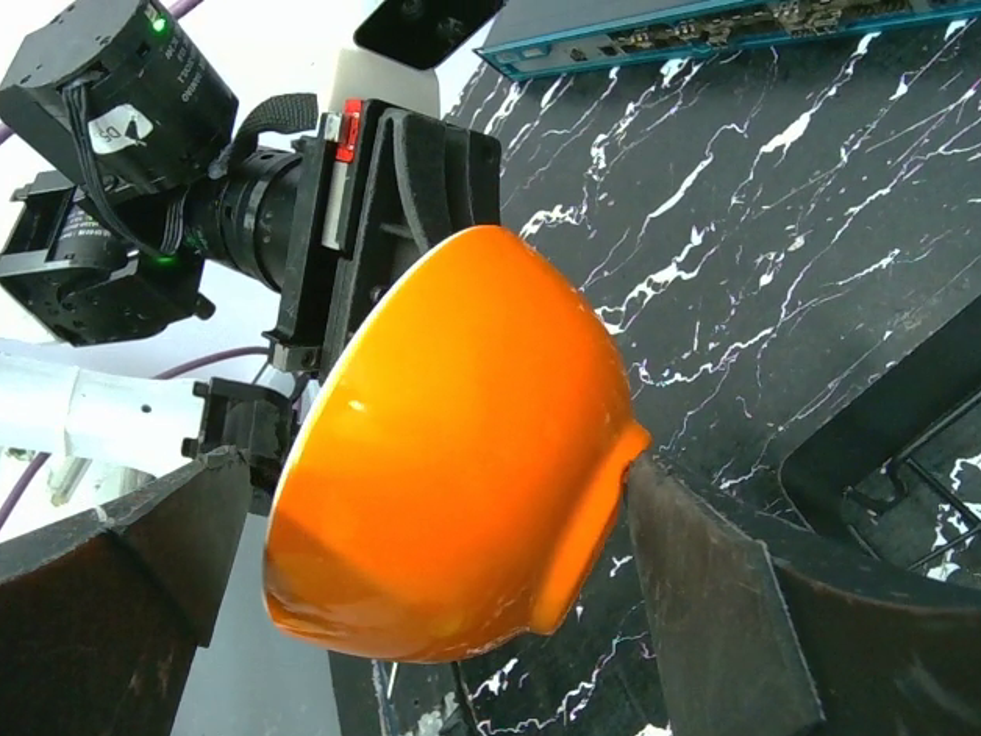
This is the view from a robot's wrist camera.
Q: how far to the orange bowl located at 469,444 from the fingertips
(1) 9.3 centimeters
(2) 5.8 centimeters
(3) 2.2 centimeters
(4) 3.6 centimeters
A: (3) 2.2 centimeters
